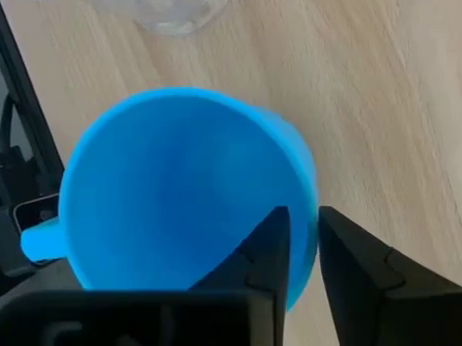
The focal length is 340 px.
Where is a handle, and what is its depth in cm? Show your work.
Location: (42, 237)
Edge pixels: (40, 224), (46, 259)
Span in pixels = sqrt((46 - 40)^2 + (259 - 224)^2) = 36 px
Actual span ≈ 1.4 cm
Depth = focal length * actual span / span in pixels = 340 * 1.4 / 36 = 13.2 cm
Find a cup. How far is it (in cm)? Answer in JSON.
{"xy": [190, 160], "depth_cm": 15.8}
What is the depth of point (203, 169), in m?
0.162
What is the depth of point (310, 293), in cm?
20.2
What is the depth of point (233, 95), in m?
0.196
